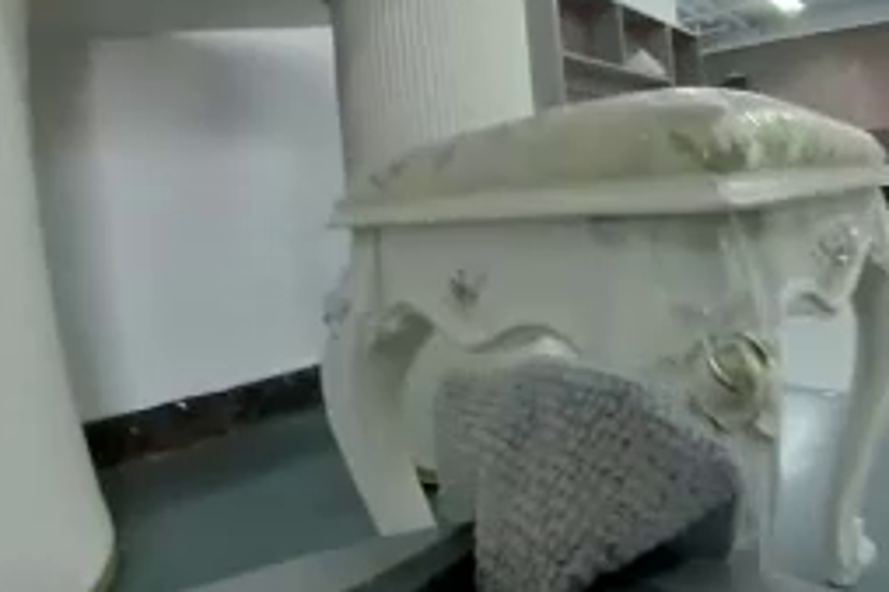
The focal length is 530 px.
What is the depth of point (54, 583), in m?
0.379
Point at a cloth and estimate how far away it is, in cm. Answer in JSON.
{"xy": [579, 464], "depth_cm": 9.0}
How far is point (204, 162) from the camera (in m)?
0.849
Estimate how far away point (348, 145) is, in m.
0.686
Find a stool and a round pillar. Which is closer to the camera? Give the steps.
Stool: pixel (614, 253), depth ~ 17.6 cm
Round pillar: pixel (442, 57), depth ~ 62.5 cm
Depths: 17.6 < 62.5
Answer: stool
